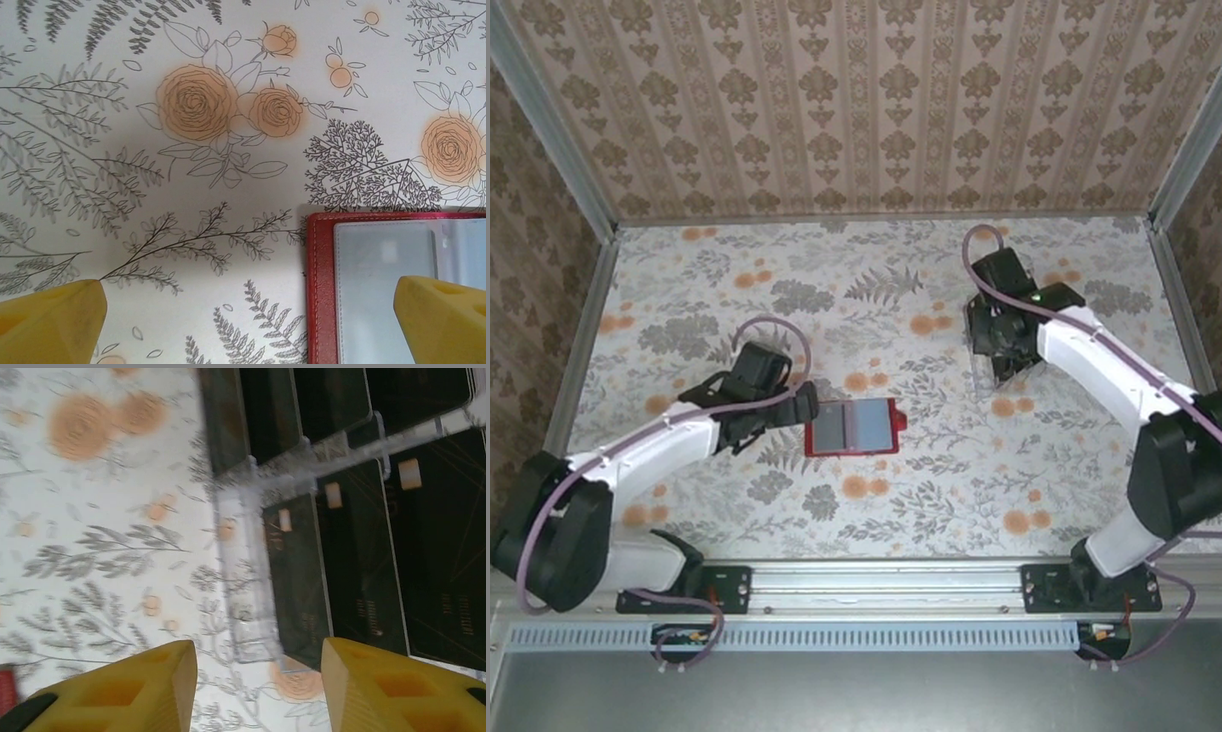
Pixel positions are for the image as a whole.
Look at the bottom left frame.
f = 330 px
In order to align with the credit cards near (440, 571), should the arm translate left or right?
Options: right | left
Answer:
right
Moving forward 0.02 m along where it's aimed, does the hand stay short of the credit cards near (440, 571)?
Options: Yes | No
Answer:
Yes
